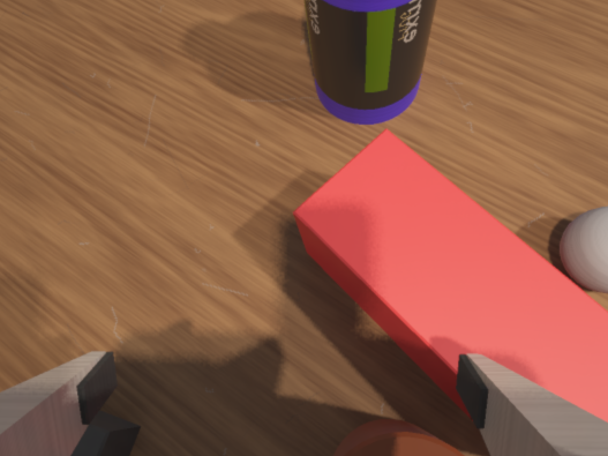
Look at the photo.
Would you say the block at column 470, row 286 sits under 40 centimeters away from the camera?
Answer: yes
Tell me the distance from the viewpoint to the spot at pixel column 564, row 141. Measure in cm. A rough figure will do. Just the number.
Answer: 25
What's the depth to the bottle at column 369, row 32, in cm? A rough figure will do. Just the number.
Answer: 20
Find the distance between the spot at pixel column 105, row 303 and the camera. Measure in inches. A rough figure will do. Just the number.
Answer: 10
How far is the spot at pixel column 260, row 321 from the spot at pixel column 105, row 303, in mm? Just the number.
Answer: 86
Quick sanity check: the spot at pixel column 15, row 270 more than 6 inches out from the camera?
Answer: yes
